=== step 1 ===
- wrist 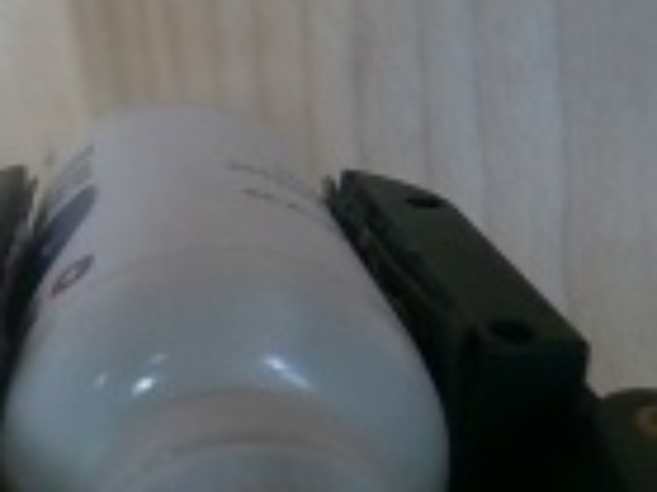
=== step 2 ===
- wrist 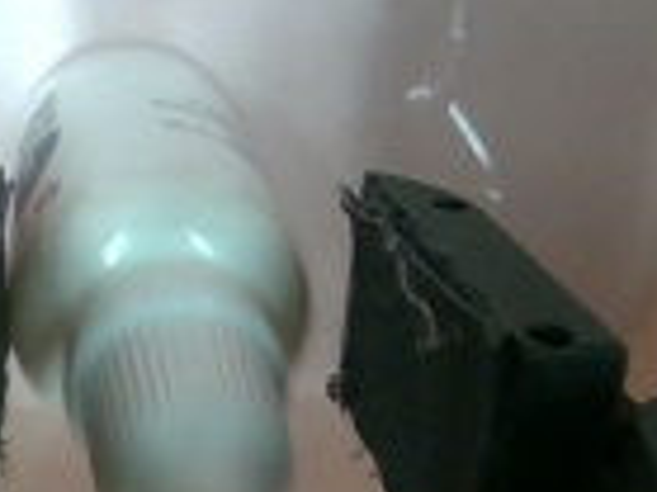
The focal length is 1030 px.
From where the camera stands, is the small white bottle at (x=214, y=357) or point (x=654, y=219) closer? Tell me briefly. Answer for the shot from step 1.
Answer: The nearer one is the small white bottle at (x=214, y=357).
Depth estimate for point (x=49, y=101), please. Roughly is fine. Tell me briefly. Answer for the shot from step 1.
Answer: About 141 millimeters from the camera.
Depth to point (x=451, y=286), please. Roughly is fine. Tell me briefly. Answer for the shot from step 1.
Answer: 89 millimeters, roughly.
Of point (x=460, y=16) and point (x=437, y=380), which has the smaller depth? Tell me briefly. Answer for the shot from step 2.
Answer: Point (x=437, y=380) sits closer.
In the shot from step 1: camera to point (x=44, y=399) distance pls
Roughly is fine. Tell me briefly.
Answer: About 72 millimeters from the camera.
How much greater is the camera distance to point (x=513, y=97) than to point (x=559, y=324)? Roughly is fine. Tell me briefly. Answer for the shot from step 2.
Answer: By about 71 millimeters.
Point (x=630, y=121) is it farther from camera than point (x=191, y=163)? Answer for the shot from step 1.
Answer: yes
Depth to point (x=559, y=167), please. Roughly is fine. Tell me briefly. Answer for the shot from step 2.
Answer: Somewhere near 160 millimeters.
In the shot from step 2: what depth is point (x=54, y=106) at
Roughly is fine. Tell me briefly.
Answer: 119 millimeters or so.
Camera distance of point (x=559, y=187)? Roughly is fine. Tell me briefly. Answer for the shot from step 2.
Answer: Its depth is about 162 millimeters.
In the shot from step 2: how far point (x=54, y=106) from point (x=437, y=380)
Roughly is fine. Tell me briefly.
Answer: About 58 millimeters apart.
